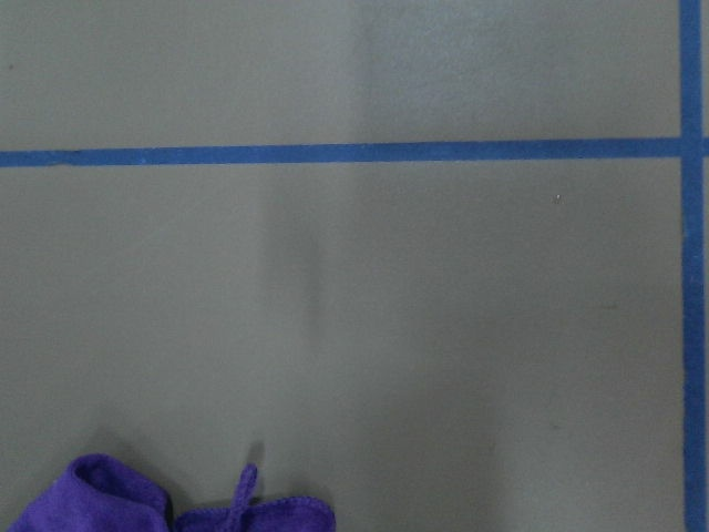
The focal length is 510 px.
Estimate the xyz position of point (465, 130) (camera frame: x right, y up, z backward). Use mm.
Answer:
(57, 69, -265)

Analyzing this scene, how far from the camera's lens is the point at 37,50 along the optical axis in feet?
1.02

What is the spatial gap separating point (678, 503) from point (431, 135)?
21.4cm

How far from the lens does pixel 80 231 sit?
0.30 meters

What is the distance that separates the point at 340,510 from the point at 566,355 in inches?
5.50

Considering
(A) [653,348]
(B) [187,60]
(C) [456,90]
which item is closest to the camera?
(A) [653,348]

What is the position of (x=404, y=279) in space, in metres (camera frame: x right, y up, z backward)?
(0.026, -0.008, -0.266)

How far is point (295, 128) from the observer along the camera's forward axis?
280mm

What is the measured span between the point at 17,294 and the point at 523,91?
30.9 centimetres

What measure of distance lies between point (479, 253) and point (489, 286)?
1.8cm

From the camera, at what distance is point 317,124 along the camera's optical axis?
10.96 inches

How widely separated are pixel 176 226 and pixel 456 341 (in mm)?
167

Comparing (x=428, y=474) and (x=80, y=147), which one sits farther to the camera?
(x=80, y=147)

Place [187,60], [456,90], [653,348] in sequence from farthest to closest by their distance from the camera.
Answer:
[187,60]
[456,90]
[653,348]

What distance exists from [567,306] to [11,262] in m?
0.32

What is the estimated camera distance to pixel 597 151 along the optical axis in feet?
0.83

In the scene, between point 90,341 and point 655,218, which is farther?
point 90,341

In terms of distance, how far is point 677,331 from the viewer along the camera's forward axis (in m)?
0.24

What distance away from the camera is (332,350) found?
271 mm

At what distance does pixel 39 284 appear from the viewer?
0.30 metres

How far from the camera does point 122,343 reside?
292 mm

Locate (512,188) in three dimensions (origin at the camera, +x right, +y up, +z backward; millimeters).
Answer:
(79, 38, -260)
